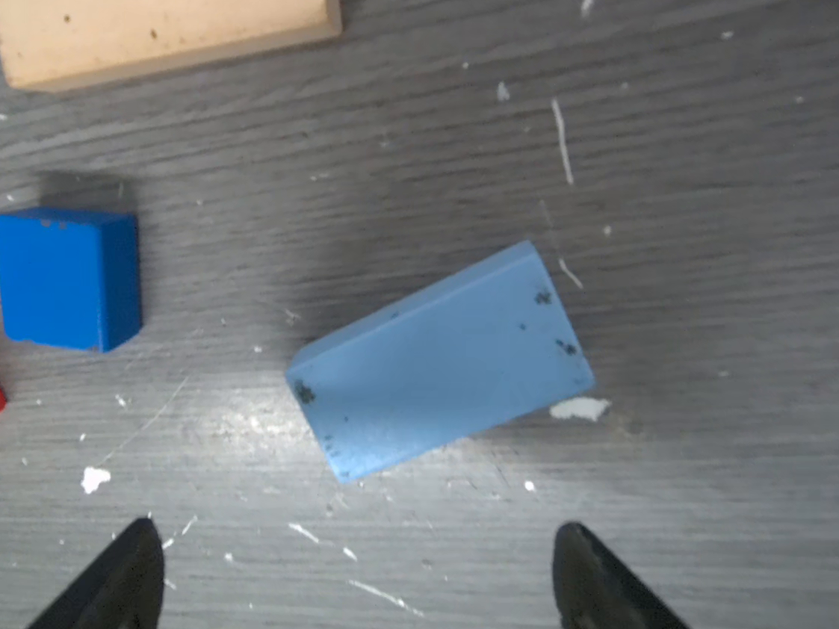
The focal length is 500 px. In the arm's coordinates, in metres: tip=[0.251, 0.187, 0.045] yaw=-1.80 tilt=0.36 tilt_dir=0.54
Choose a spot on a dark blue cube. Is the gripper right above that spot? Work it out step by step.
Dark blue cube: at (69, 279)
Where the gripper would land: (383, 479)
Error right in the picture ≈ -0.075 m
Error up in the picture ≈ 0.039 m
Picture right, in the arm's axes = (cos(yaw), sin(yaw)) = (cos(-1.80), sin(-1.80)) = (-0.227, -0.974)
Picture up, in the arm's axes = (-sin(yaw), cos(yaw)) = (0.974, -0.227)
Move = error right · picture right + error up · picture up = -0.075 · (-0.227, -0.974) + 0.039 · (0.974, -0.227) = (0.055, 0.064) m
New position = tip + move = (0.251, 0.187) + (0.055, 0.064) = (0.306, 0.251) m
Length of the move = √(0.055² + 0.064²) = 0.084 m
Lined up (within 0.02 m)? 0.084 ≥ 0.02, so no
